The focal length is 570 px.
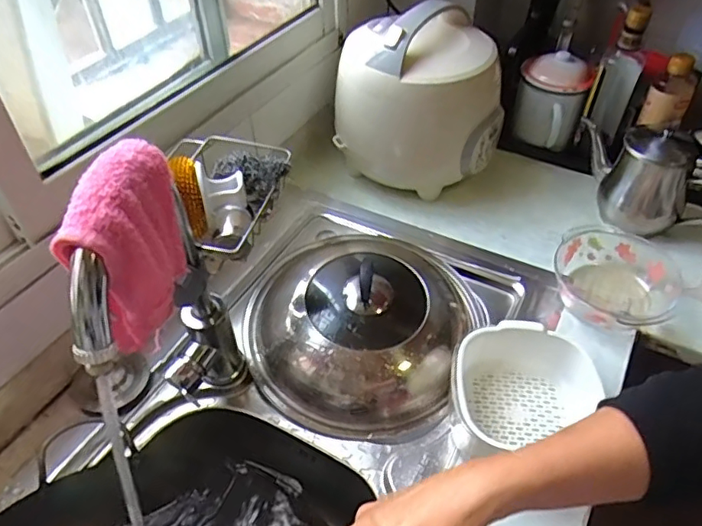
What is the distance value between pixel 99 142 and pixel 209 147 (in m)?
0.118

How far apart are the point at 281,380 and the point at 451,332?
233 mm

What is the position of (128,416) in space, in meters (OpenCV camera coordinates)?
(-0.249, 0.172, 0.644)

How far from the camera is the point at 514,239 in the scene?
824 mm

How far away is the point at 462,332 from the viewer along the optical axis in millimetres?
749

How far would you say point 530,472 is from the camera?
336mm

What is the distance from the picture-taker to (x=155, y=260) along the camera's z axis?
392 mm

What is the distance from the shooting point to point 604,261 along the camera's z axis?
78.1 cm

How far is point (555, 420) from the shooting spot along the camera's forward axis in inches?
24.42

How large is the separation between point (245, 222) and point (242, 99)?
36.0 cm

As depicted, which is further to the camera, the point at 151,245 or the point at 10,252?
the point at 10,252

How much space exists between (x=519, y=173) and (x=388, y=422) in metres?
0.493

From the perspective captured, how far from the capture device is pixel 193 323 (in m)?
0.606

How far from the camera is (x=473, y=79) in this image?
0.797 m

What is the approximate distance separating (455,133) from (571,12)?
1.110 ft

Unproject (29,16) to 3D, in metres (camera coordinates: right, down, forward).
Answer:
(-0.321, -0.246, 0.584)

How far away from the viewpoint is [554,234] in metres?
0.828

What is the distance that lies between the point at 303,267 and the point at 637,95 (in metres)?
0.578

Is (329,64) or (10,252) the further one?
(329,64)

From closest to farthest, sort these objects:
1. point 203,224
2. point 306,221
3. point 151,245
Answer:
1. point 151,245
2. point 203,224
3. point 306,221

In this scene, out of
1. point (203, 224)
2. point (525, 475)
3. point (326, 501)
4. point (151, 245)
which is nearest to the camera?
point (525, 475)

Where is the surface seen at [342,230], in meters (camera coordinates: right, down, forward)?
(-0.012, -0.049, 0.854)

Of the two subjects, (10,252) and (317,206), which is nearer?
(10,252)
